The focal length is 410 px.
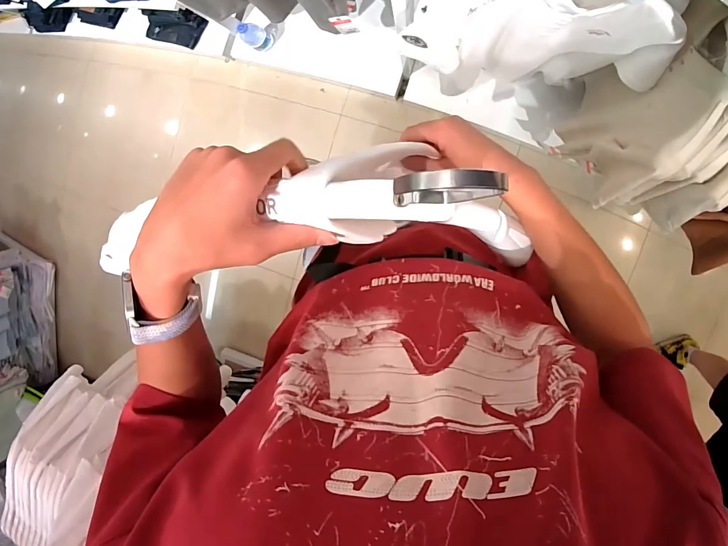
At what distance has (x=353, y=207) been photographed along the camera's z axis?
24.6cm

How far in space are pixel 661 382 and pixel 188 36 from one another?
1.575m

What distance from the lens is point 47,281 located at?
63.87 inches

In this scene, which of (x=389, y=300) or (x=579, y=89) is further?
(x=579, y=89)

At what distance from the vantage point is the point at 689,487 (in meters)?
0.173

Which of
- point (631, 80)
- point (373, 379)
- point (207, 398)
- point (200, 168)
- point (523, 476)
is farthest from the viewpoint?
point (631, 80)

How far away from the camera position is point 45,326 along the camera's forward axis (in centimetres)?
164.3

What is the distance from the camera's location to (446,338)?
287 mm

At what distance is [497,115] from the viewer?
116.9 cm

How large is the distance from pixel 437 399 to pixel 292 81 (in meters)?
1.358

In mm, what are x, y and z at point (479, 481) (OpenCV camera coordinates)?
(63, 116, 198)

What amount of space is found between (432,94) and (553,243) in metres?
0.969

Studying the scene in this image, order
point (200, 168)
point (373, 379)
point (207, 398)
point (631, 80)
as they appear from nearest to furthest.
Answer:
point (200, 168) → point (373, 379) → point (207, 398) → point (631, 80)

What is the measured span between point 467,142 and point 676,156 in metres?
0.381

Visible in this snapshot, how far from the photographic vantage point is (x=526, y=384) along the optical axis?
0.265m

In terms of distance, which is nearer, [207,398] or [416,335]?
[416,335]

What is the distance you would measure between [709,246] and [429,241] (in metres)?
0.686

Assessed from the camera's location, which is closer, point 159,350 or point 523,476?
point 523,476

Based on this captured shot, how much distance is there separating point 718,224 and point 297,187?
2.598 feet

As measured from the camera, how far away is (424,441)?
0.741ft

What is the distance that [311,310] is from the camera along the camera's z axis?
0.340m

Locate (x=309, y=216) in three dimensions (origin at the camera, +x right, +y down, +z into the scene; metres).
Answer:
(-0.035, -0.036, 0.257)

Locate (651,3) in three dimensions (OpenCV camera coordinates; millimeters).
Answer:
(436, -390, 396)
